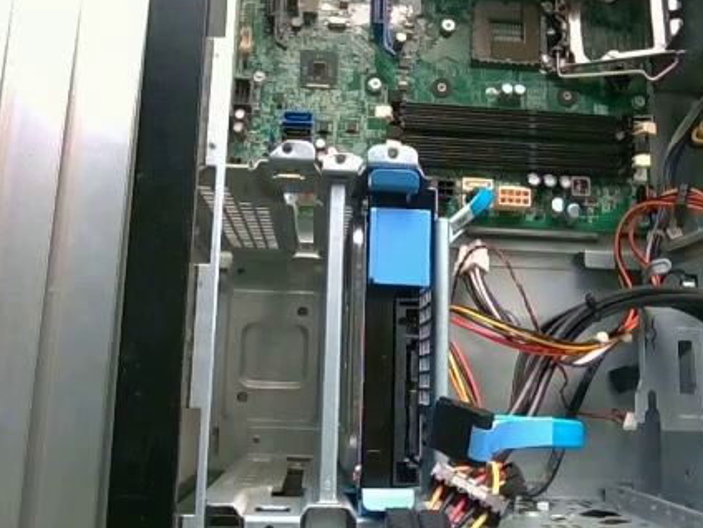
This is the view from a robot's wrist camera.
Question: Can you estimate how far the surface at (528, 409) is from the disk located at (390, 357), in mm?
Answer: 117 millimetres.

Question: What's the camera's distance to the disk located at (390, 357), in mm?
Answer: 219 millimetres.

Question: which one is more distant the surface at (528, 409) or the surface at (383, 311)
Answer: The surface at (528, 409).

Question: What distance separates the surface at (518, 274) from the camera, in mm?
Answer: 379 millimetres.

